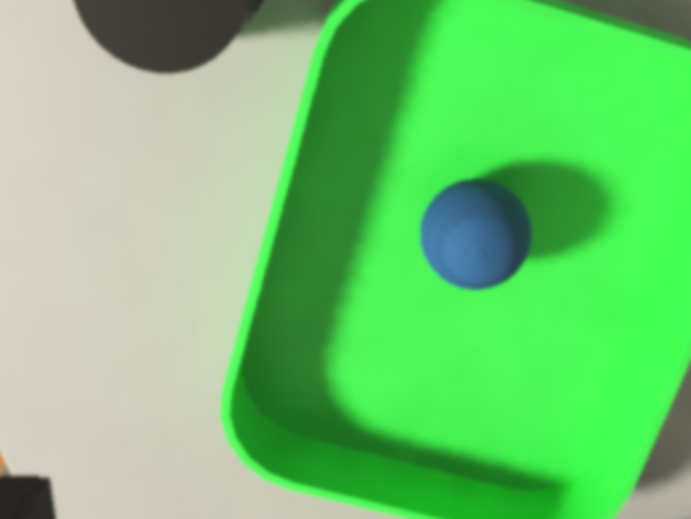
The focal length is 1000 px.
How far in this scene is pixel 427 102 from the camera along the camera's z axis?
35.6 centimetres

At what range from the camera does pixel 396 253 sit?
1.243 feet

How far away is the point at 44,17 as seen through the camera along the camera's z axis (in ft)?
1.16

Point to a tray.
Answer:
(538, 351)

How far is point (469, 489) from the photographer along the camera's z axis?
0.41 metres

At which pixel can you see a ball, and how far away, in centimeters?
(476, 235), 33.3 centimeters

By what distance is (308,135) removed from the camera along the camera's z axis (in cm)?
36.3

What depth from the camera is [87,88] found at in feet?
1.19

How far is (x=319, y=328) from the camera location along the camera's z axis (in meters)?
0.39

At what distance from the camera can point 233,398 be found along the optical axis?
0.38m
